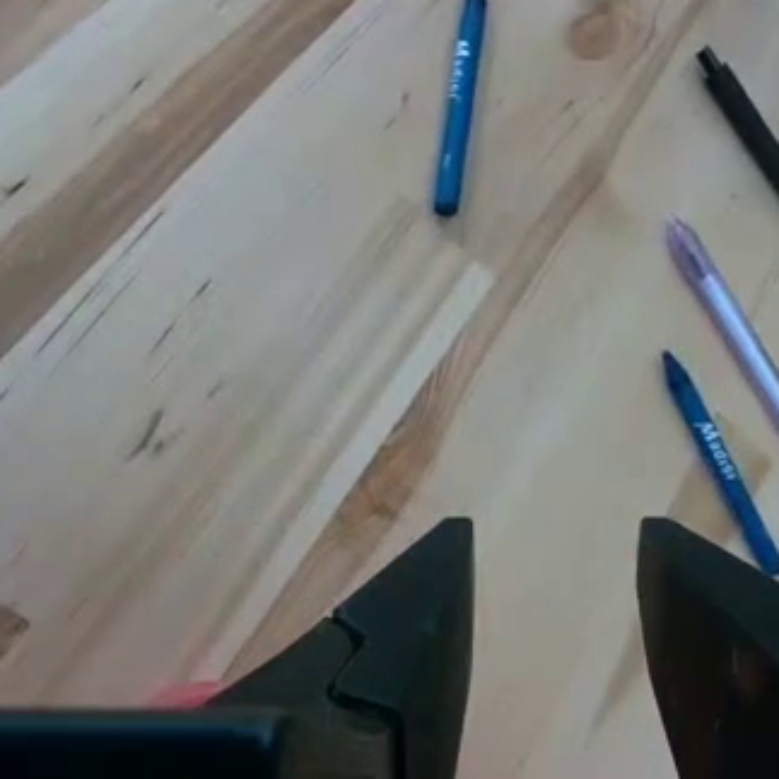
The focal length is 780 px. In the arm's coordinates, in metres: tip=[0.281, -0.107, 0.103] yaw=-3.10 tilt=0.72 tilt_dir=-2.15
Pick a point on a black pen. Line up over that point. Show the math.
Black pen: pixel (724, 88)
Going straight down, the gripper lands at: (339, 575)
Gap right in the picture ~ 0.143 m
Gap up in the picture ~ 0.189 m
Picture right, in the arm's axes = (cos(yaw), sin(yaw)) = (cos(-3.10), sin(-3.10)) = (-0.999, -0.042)
Picture up, in the arm's axes = (-sin(yaw), cos(yaw)) = (0.042, -0.999)
Move = gap right * picture right + gap up * picture up = 0.143 * (-0.999, -0.042) + 0.189 * (0.042, -0.999) = (-0.135, -0.195) m
Goal = tip + move = (0.281, -0.107) + (-0.135, -0.195) = (0.146, -0.302) m
Length of the move = sqrt((-0.135)**2 + (-0.195)**2) = 0.237 m
Lined up before moving (within 0.02 m)? 0.237 >= 0.02, so no
